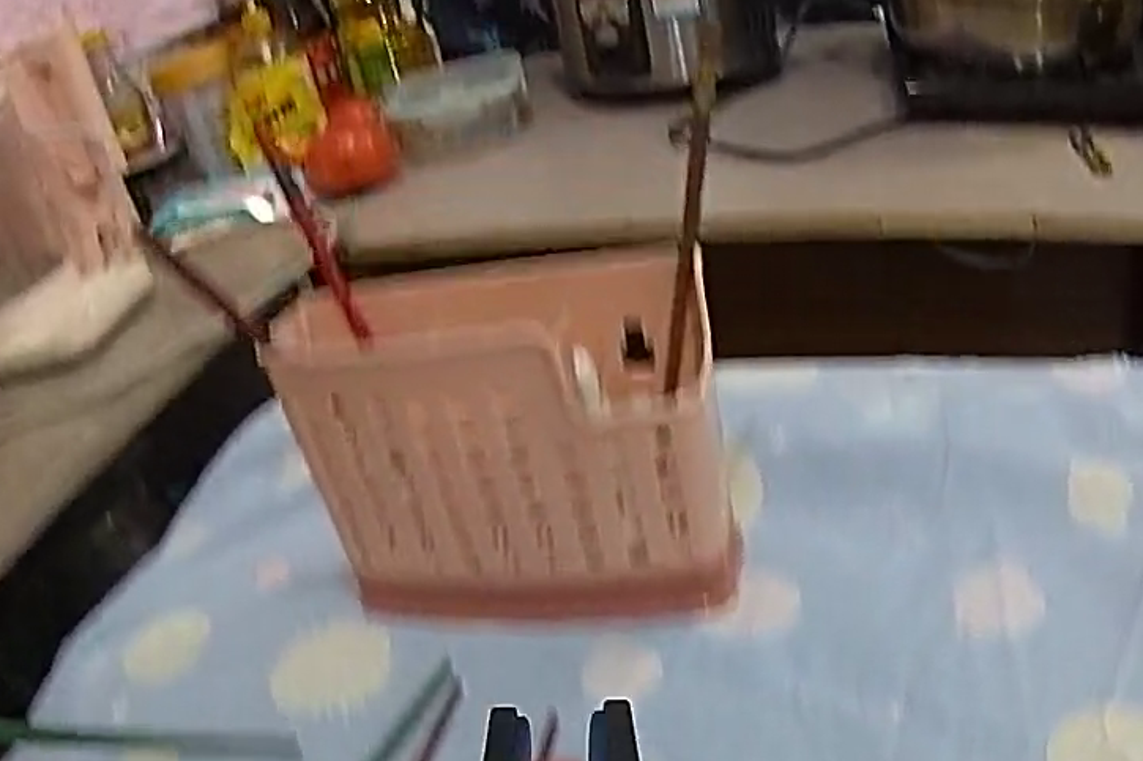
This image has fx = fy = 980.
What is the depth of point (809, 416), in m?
0.488
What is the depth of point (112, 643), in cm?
49.4
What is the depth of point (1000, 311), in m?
0.774
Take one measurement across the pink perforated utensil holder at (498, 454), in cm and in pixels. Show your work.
True span ≈ 15.7 cm
Edges: (478, 269), (522, 617)
Span in pixels = √((522 - 478)² + (617 - 269)²) = 351 px
